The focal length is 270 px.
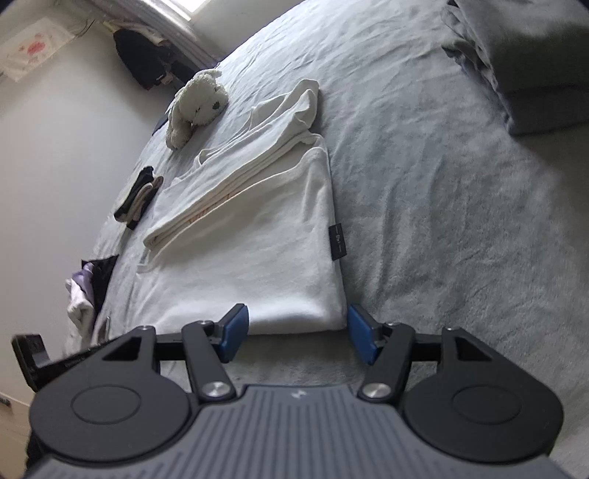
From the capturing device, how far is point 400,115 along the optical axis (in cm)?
20.0

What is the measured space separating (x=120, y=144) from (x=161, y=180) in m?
1.777

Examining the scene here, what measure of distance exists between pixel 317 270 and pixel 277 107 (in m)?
0.277

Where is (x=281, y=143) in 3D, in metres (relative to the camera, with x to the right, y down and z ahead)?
(-0.015, -0.100, 0.261)

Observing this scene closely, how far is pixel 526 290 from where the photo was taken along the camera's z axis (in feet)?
0.309

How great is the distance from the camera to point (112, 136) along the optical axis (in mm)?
1765

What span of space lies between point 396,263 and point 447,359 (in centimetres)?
9.1

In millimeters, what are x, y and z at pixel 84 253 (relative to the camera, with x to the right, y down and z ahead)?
(-1504, 65, 1519)

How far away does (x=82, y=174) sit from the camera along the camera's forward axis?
1546 mm

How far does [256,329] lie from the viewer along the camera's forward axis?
186 millimetres

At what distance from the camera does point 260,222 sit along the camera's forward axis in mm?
240

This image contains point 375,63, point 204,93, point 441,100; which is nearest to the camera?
point 441,100

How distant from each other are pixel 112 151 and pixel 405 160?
2335 mm

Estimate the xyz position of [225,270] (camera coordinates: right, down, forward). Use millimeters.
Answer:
(-66, 24, 249)

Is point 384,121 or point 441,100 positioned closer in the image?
point 441,100

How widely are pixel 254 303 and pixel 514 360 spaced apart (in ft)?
0.579

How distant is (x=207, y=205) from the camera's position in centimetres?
34.0

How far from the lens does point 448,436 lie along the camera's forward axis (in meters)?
0.037

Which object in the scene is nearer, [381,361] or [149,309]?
[381,361]

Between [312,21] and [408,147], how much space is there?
2.234 feet

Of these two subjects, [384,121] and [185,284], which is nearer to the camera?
[384,121]

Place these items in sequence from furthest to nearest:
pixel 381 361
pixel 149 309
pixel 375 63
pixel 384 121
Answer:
1. pixel 149 309
2. pixel 375 63
3. pixel 384 121
4. pixel 381 361

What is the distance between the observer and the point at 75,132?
1484 mm
